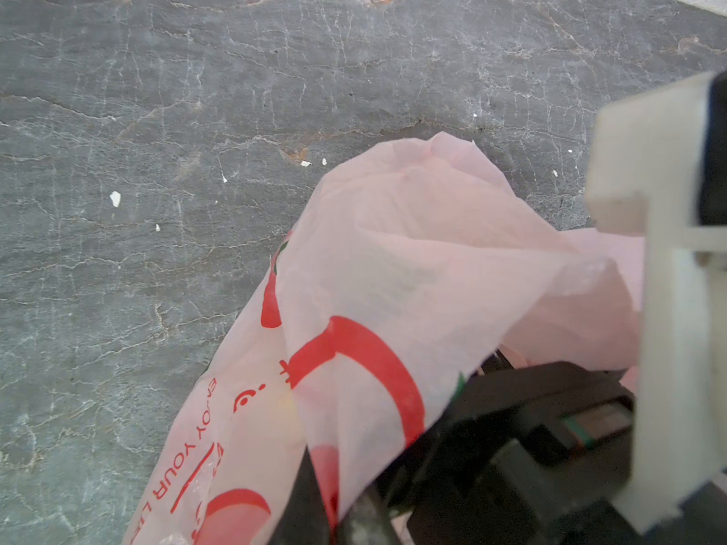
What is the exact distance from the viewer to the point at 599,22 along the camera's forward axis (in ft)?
1.013

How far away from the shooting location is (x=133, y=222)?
0.188 metres

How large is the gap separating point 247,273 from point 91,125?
0.148 meters

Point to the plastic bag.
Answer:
(395, 264)

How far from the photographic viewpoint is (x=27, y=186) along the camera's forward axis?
0.582 feet

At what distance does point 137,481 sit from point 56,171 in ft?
0.627

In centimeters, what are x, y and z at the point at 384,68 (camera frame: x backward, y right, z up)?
(-24.8, 1.6, 15.8)

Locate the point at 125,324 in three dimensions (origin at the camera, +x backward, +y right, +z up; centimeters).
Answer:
(-17.8, -14.8, -3.0)

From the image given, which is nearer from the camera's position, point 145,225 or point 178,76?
point 145,225

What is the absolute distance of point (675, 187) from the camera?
0.067 m

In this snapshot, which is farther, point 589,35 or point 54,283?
point 589,35

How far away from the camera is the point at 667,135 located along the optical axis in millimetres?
68

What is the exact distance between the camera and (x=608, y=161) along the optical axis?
7.7 cm

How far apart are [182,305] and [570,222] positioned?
0.295 metres

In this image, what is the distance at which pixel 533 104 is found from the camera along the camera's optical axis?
0.897 ft

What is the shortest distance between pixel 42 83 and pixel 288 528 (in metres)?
0.302

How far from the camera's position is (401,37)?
25.7 cm

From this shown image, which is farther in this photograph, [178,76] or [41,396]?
[178,76]
